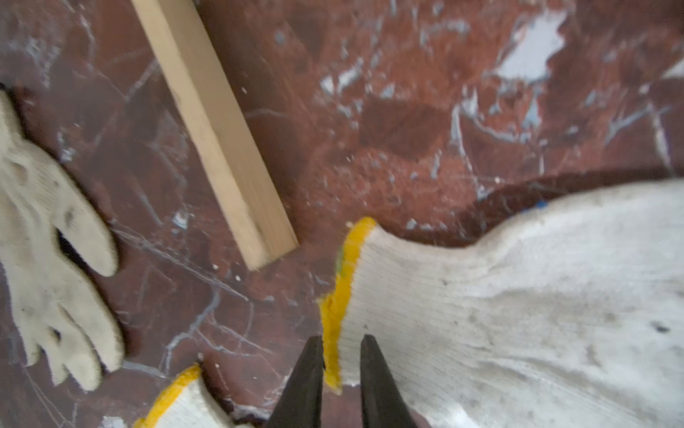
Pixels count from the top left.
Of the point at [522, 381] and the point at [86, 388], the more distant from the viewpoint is the point at [86, 388].
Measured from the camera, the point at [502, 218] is 86 millimetres away.
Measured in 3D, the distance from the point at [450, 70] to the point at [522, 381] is 105 millimetres.
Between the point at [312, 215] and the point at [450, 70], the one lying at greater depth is the point at [312, 215].
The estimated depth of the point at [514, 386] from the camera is 85 millimetres.
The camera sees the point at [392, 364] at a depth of 97 millimetres.
